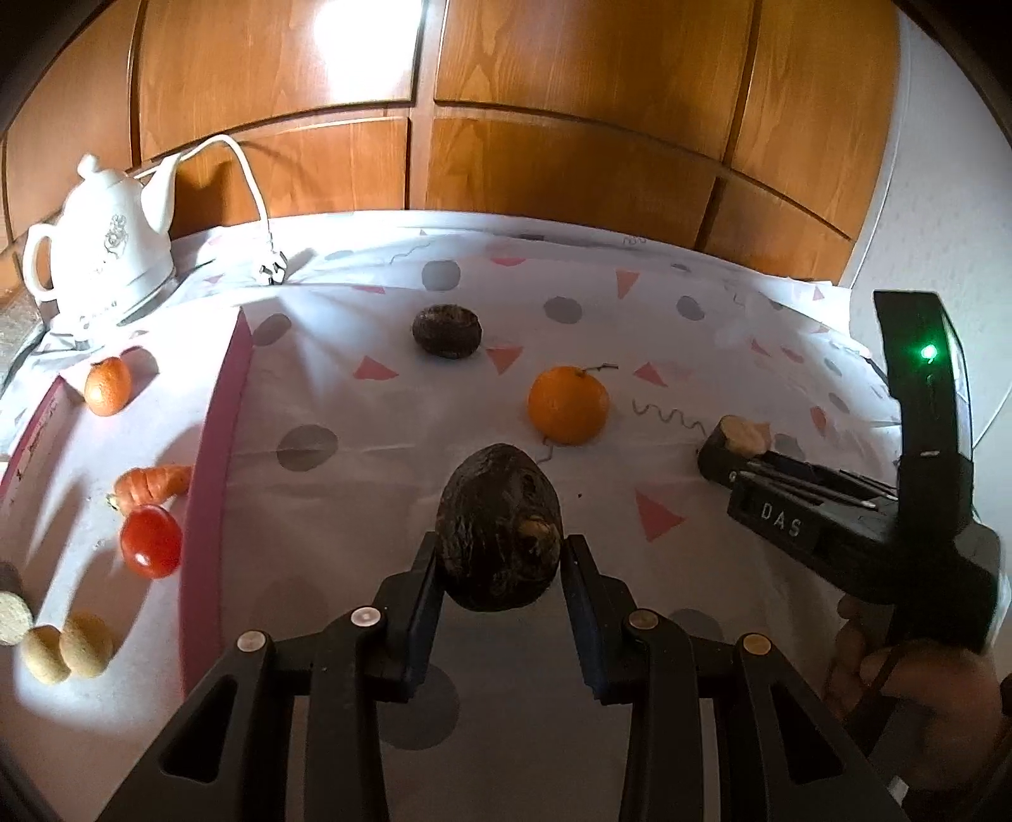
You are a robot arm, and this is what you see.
Query: Is the dark round fruit at (446, 331) less wide than 2.7 cm? Yes or no?
Result: no
Query: Is a finger opening of 2.3 cm wide enough for the orange at (568, 405)? Yes or no?
Result: no
Query: Measured from the camera's view, what's the offset of the orange at (568, 405) from the dark round fruit at (446, 331) in left/right, up/down and forward/back?
Result: right by 6.3 cm, down by 4.7 cm, back by 3.8 cm
